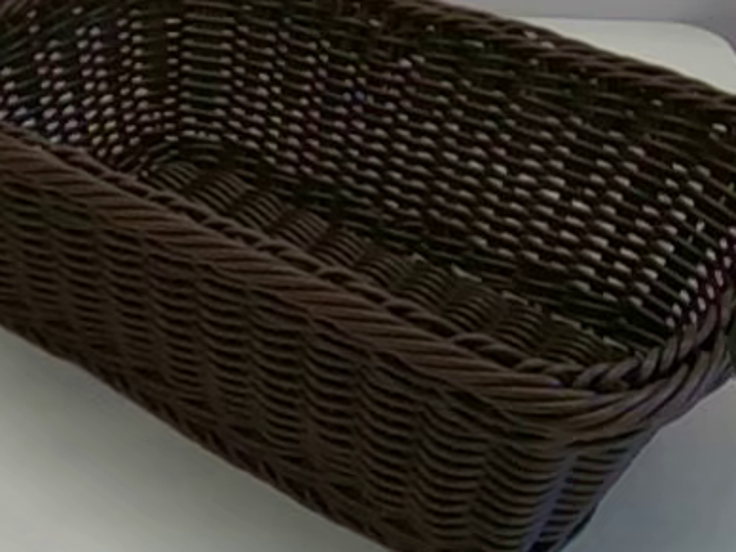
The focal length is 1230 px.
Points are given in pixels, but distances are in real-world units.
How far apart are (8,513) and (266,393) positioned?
0.283ft

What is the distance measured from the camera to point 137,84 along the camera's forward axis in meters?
0.505

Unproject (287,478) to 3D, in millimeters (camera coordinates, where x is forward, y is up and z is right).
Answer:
(374, -62, -26)

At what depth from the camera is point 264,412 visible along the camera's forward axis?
36.2 centimetres

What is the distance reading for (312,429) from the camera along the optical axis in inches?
13.89

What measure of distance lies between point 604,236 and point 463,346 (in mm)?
165

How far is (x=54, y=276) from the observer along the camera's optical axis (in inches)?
15.29

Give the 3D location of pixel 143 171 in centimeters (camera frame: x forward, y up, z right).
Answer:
(51.4, 4.4, -9.6)

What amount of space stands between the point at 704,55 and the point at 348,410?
16.32 inches

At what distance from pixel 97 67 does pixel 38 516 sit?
204mm

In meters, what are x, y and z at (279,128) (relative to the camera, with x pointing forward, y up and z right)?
(0.511, 0.060, -0.038)

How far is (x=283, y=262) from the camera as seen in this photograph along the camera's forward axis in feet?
1.069

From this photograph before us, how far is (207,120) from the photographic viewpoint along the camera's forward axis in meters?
0.525

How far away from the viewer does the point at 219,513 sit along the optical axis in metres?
0.365

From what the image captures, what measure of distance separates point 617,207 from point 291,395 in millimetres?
158

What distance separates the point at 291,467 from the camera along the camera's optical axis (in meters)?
0.369

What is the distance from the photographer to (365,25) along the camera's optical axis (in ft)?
1.568
